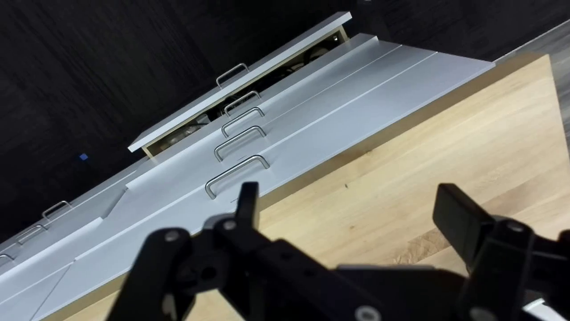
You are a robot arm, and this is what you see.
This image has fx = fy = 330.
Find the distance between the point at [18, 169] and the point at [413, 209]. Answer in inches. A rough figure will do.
approximately 58 in
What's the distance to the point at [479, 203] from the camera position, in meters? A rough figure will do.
approximately 0.44 m
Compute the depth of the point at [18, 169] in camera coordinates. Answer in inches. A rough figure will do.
approximately 50 in
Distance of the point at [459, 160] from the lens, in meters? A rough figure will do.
approximately 0.41 m
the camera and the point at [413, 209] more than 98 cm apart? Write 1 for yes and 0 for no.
0
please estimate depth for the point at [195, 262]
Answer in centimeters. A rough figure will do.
approximately 11 cm
